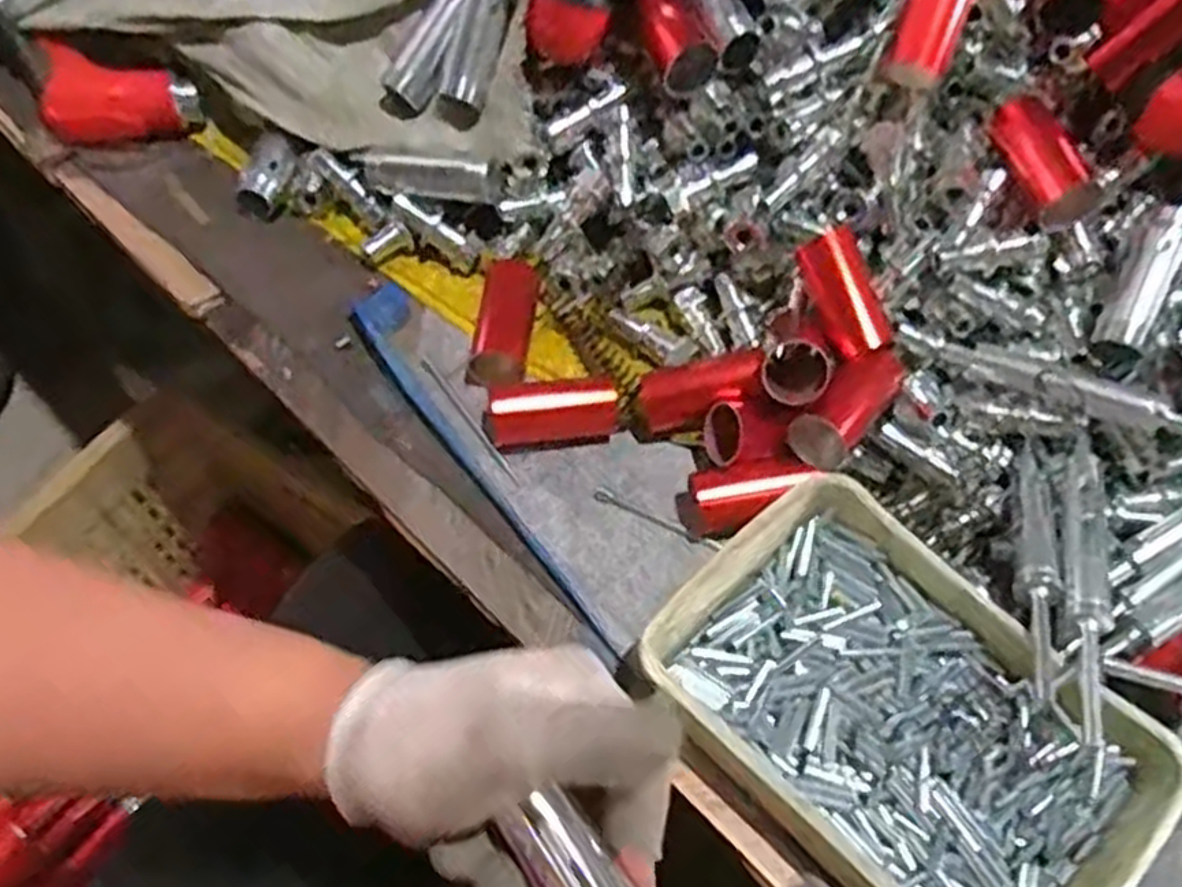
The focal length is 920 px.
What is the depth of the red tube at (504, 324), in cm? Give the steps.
Edges: (518, 258), (491, 389)
True span ≈ 7.0 cm
Span in the image = √((518 − 491)² + (389 − 258)²) = 134 px
Depth = focal length × true span / span in the image = 920 × 7.0 / 134 = 48.1 cm
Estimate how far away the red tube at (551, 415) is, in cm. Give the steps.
Edges: (483, 420), (619, 407)
True span ≈ 6.9 cm
Span in the image = √((619 − 483)² + (420 − 407)²) = 137 px
Depth = focal length × true span / span in the image = 920 × 6.9 / 137 = 46.3 cm
